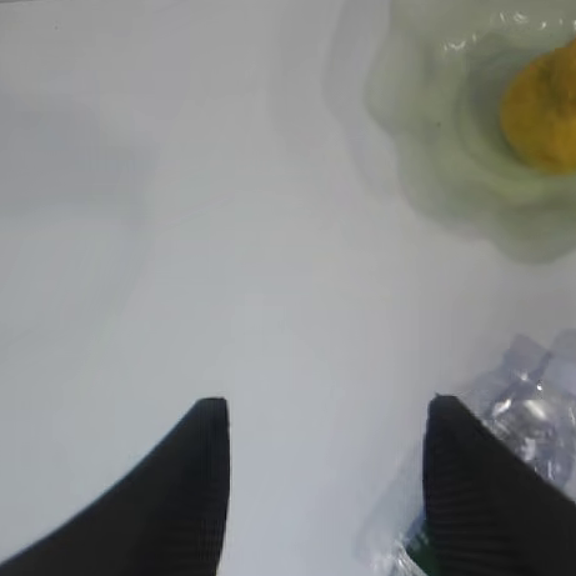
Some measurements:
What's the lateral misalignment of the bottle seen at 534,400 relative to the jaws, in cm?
right: 13.8 cm

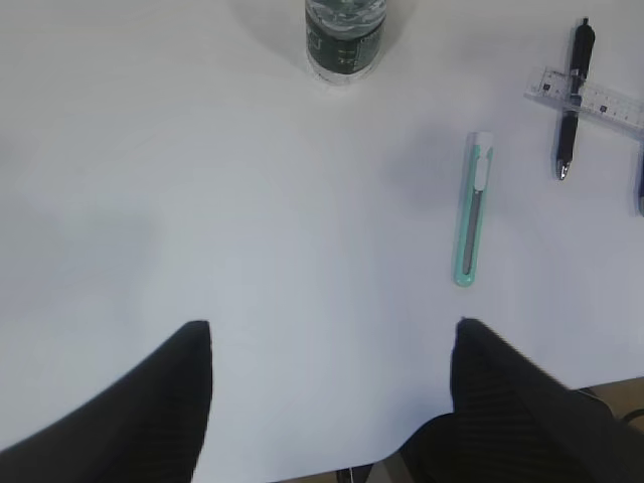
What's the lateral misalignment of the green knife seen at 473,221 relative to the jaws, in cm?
right: 11.8 cm

